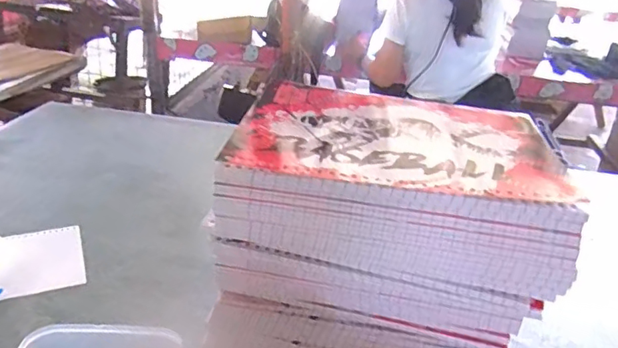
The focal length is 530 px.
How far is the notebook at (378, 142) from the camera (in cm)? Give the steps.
Endpoints: (223, 149), (582, 198)
Actual span ≈ 23.8 cm
Span in the image = √((582 - 223)² + (198 - 149)²) = 362 px
Distance = focal length · actual span / span in the image = 530 · 23.8 / 362 = 34.8 cm
